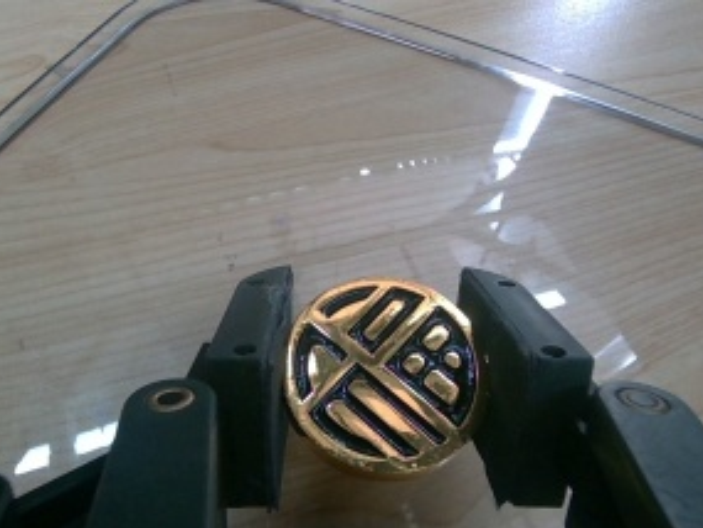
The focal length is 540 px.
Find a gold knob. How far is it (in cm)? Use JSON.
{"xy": [386, 400], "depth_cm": 8.3}
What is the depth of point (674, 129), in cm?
16.1
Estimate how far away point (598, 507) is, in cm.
6.7
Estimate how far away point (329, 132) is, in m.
0.154
